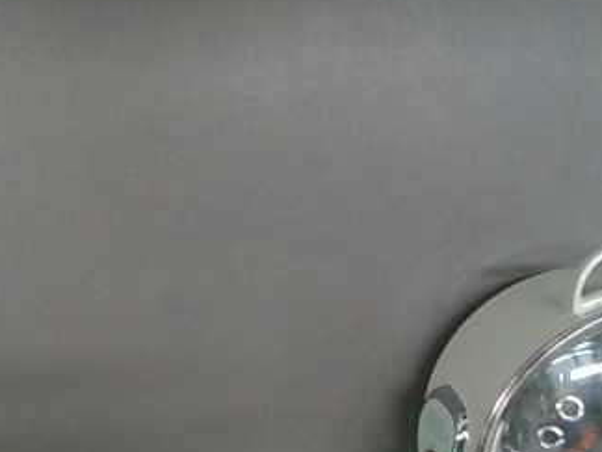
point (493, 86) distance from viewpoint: 58.4 centimeters
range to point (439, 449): 52.7 centimeters
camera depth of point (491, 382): 50.5 centimeters
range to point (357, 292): 58.8 centimeters
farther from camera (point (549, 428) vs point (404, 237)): point (404, 237)
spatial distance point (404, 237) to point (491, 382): 13.7 centimeters
